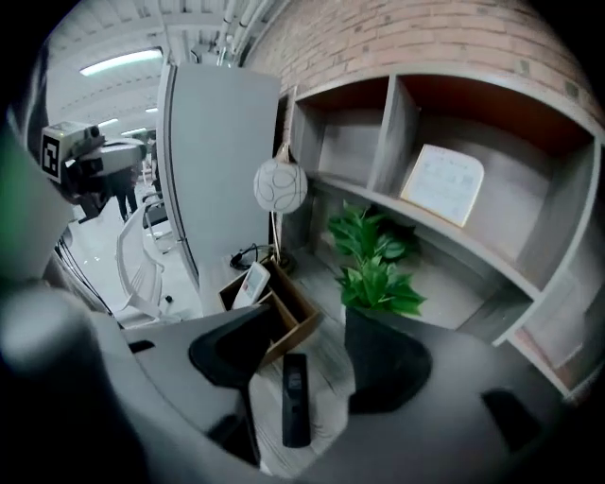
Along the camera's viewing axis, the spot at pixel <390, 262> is 0.30 m out.
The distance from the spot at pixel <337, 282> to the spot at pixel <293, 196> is 0.36 m.
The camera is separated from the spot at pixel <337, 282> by 0.51 m.
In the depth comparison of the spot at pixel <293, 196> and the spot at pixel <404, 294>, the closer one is the spot at pixel <404, 294>.
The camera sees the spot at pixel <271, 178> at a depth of 0.28 m.
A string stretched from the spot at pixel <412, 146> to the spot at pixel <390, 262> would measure 0.27 m.
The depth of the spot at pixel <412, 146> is 0.24 m.
